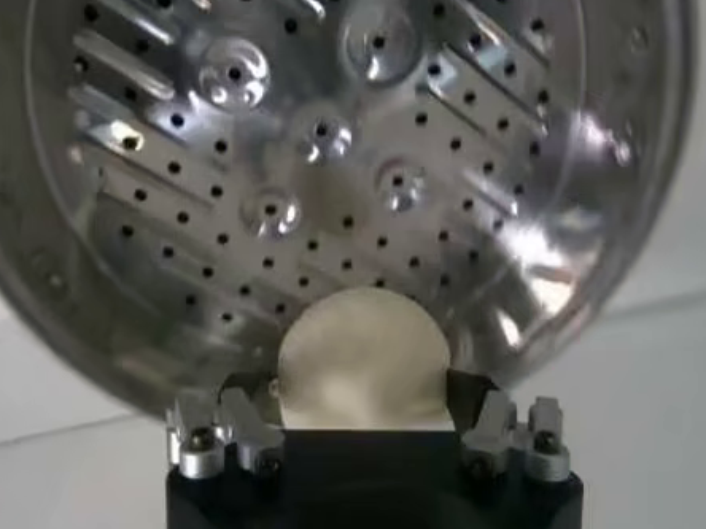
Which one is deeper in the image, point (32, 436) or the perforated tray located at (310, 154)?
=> Point (32, 436) lies farther out.
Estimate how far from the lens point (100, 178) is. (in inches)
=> It's 9.7 in away.
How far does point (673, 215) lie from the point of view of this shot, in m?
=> I'd say 0.491 m.
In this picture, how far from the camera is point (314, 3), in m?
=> It's 0.230 m away.
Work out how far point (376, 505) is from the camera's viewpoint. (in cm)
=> 13.1 cm from the camera.
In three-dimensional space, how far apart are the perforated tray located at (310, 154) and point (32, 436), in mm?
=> 447 mm
